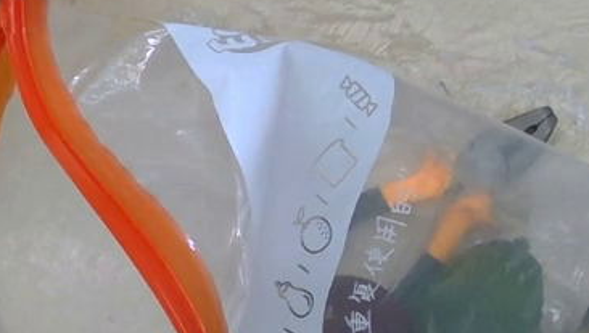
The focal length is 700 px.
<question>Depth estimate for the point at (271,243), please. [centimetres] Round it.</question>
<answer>15 cm</answer>
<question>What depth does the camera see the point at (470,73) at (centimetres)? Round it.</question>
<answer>34 cm</answer>
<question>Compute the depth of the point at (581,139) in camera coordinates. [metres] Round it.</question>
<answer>0.33 m</answer>
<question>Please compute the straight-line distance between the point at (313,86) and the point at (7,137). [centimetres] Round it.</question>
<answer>23 cm</answer>
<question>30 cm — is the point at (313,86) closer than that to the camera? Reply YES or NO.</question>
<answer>YES</answer>
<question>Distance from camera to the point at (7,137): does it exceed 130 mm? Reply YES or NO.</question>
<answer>YES</answer>
